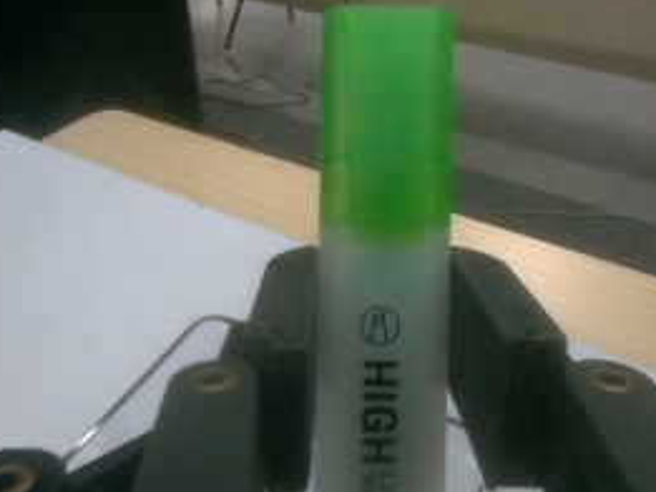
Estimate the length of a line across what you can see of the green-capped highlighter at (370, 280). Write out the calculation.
Real span ≈ 1.9 cm
Edge pixels: (321, 279), (447, 282)
Span in the image = √((447 − 321)² + (282 − 279)²) = 126 px
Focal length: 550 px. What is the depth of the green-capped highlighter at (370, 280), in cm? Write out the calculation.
Depth = focal length × real span ÷ span in the image = 550 × 1.9 ÷ 126 = 8.3 cm
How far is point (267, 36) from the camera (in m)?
2.33
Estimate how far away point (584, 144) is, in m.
1.72
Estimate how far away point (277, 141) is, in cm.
171.0
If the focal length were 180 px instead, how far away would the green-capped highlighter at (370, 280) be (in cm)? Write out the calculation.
Depth = focal length × real span ÷ span in the image = 180 × 1.9 ÷ 126 = 2.7 cm
